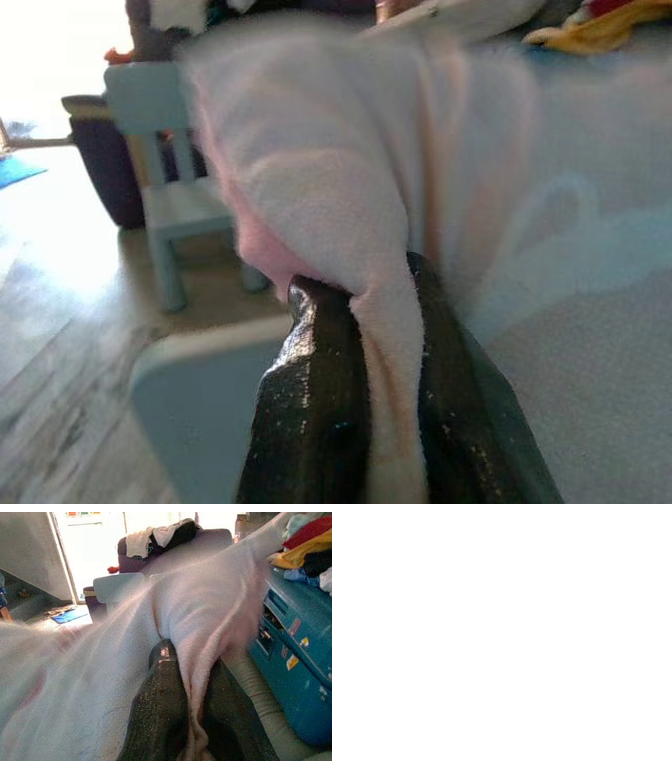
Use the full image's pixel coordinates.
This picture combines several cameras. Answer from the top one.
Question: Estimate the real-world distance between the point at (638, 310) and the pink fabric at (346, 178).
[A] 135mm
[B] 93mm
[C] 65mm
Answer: C

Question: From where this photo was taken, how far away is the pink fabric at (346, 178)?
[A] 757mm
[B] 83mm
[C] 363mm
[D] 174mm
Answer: B

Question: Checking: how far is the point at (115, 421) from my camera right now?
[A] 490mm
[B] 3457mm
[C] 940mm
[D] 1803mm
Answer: C

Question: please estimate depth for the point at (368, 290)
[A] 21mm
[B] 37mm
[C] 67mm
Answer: C

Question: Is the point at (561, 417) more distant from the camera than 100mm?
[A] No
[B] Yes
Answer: A

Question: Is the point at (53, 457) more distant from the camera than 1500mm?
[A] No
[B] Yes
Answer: A

